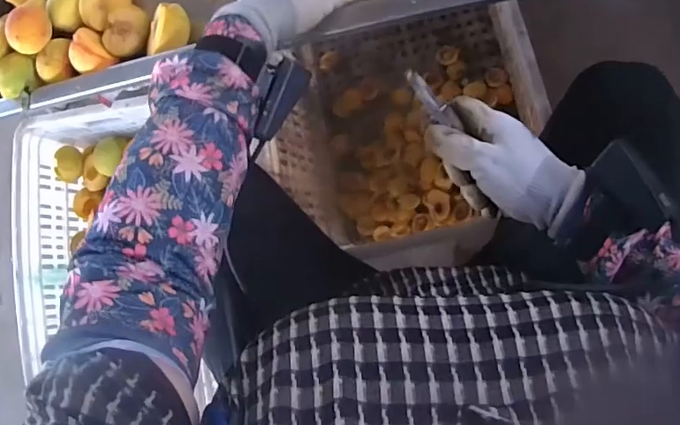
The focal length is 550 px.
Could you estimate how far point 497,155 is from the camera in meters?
0.39

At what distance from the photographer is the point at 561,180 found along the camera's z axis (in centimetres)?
38.2

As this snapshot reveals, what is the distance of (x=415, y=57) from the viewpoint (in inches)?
34.50

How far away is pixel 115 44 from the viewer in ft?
1.81

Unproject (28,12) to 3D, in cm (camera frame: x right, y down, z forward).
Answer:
(-36.6, -21.0, 52.6)

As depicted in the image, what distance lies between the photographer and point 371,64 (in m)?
0.90

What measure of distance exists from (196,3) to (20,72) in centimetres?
23.9

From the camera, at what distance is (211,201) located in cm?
37.2

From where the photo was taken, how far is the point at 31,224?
0.81m

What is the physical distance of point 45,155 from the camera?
0.85 metres

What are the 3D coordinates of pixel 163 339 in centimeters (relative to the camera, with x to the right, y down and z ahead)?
(-10.0, 7.6, 29.7)

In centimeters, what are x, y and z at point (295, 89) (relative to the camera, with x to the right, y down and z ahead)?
(-3.7, -10.2, 44.7)

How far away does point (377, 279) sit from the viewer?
0.52 m

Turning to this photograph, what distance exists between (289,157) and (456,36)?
352 mm
